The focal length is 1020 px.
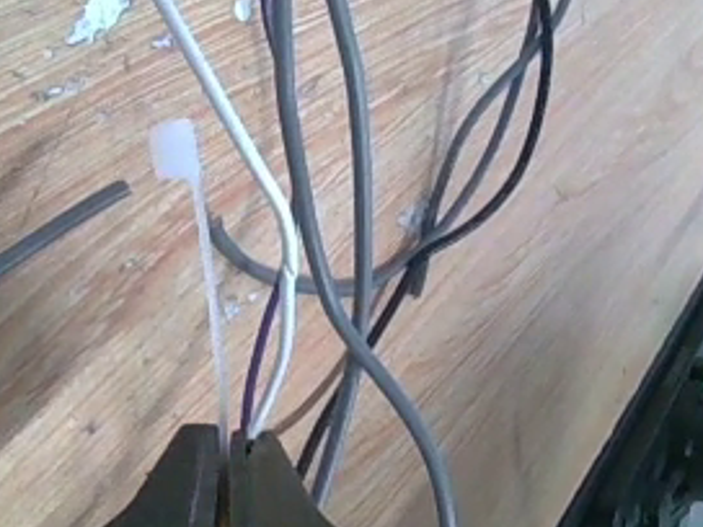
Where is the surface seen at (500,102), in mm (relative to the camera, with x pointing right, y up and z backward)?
(39, 43, -287)

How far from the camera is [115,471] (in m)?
0.169

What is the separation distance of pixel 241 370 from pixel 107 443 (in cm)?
3.8

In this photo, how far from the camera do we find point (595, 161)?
1.189ft

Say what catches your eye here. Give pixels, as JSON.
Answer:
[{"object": "white zip tie", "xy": [177, 153]}]

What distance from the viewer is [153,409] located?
0.579 ft

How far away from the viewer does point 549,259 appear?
33.9 centimetres

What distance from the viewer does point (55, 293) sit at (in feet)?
0.501

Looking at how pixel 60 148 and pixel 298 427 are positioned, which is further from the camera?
pixel 298 427

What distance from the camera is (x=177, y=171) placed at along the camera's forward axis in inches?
6.60

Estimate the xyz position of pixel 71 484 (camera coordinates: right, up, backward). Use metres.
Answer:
(-0.046, -0.036, -0.160)

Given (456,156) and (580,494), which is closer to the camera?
(456,156)

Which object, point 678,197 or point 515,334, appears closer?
point 515,334

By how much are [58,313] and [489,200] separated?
150 mm

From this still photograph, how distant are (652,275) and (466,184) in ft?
0.666

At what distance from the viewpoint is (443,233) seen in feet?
0.868

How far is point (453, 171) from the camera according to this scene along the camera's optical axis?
26.7 centimetres

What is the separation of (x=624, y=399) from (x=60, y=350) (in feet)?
1.086
